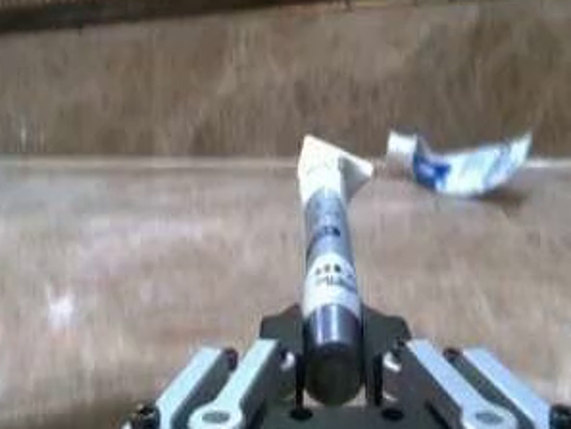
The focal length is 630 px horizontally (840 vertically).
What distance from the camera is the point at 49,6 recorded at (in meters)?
0.778

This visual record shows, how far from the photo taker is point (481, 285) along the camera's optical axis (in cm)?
39.8

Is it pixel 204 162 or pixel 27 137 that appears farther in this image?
pixel 27 137

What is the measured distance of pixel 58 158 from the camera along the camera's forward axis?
82.4 cm

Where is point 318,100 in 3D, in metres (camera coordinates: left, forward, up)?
(-0.036, 0.684, 0.094)

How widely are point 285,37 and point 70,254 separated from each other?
0.296 meters

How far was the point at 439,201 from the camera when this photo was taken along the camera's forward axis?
54.5 centimetres

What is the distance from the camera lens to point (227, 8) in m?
0.700

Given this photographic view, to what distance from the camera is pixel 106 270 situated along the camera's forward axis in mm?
481

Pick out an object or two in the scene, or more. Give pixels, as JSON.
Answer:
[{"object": "tube", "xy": [329, 245]}]

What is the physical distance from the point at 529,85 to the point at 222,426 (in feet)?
1.795

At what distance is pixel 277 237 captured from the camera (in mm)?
508

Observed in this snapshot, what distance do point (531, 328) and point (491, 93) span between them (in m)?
0.313

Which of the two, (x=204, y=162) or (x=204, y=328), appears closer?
(x=204, y=328)

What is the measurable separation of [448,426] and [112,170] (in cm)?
67.7

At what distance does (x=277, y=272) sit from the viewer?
446 mm

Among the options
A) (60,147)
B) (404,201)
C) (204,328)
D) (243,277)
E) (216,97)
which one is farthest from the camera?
(60,147)

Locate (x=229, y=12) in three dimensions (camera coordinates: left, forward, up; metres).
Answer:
(0.063, 0.702, 0.173)
